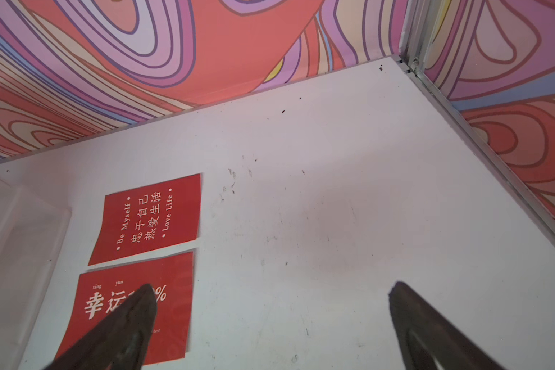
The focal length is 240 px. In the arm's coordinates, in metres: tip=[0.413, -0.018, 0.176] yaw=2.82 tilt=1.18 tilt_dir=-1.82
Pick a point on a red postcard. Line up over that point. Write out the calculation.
Red postcard: pixel (150, 219)
Where the gripper would land: (305, 345)
Error right in the picture ≈ -0.201 m
Error up in the picture ≈ 0.131 m
Picture right, in the arm's axes = (cos(yaw), sin(yaw)) = (cos(2.82), sin(2.82)) = (-0.949, 0.316)
Picture up, in the arm's axes = (-sin(yaw), cos(yaw)) = (-0.316, -0.949)
Move = error right × picture right + error up × picture up = -0.201 × (-0.949, 0.316) + 0.131 × (-0.316, -0.949) = (0.149, -0.188) m
Target = tip + move = (0.413, -0.018) + (0.149, -0.188) = (0.562, -0.206) m
Length of the move = √(0.149² + (-0.188)²) = 0.240 m
Lined up already (within 0.02 m)? 0.240 ≥ 0.02, so no
